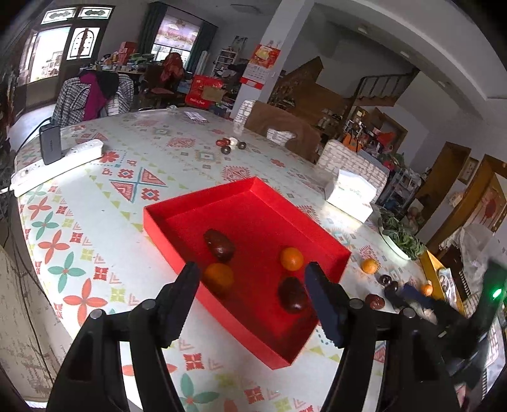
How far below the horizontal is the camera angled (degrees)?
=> 33°
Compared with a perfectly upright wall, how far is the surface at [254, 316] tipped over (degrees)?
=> 89°
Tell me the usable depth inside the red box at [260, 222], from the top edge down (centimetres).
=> 3.2cm
